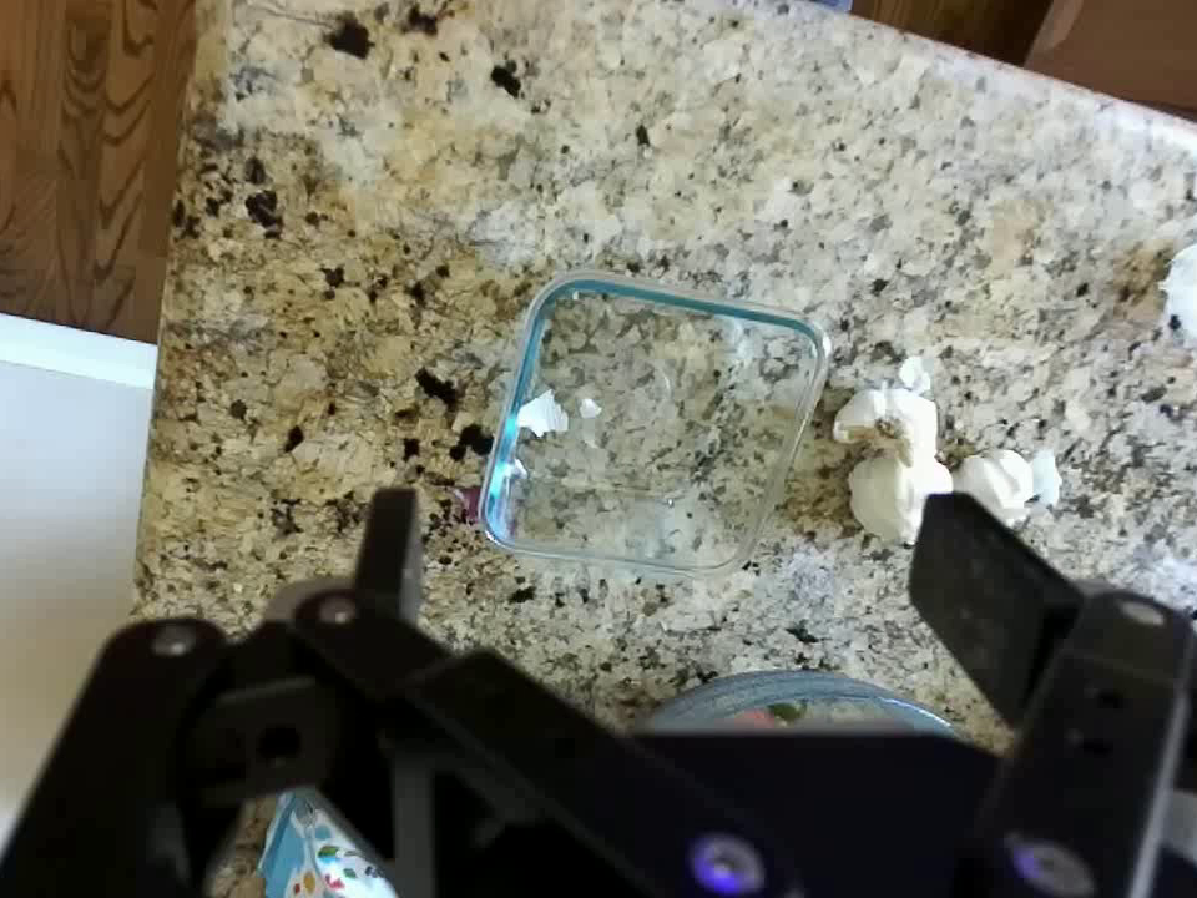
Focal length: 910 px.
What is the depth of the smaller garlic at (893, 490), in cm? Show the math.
Physical size: about 5.5 cm
Opposite edges: (865, 529), (918, 458)
Size in the image = sqrt((918 - 865)^2 + (529 - 458)^2) = 89 px
Distance = focal length * physical size / size in the image = 910 * 5.5 / 89 = 56.2 cm
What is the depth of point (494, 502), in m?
0.563
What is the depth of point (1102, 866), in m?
0.069
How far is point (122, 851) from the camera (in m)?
0.078
